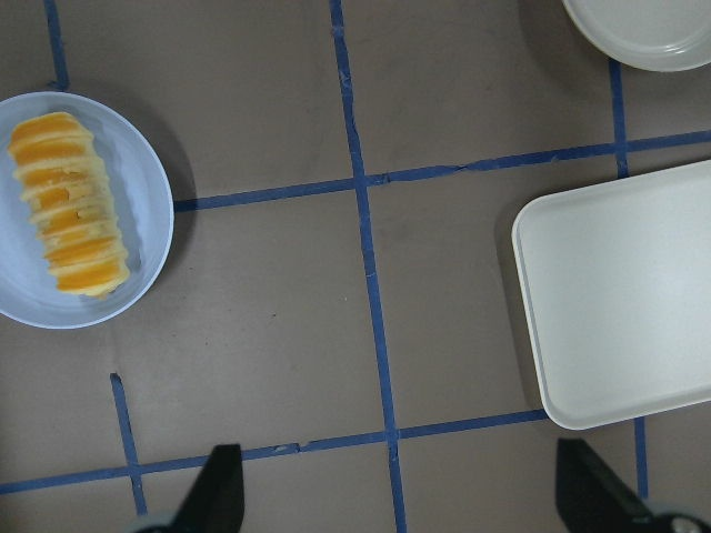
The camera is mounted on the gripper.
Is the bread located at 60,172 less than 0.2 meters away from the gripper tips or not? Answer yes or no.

No

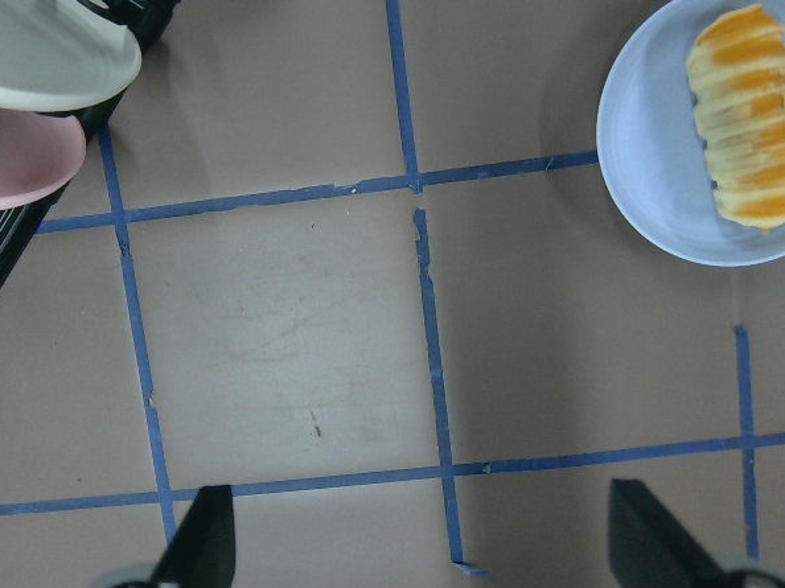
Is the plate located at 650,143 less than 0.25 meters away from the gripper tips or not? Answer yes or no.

No

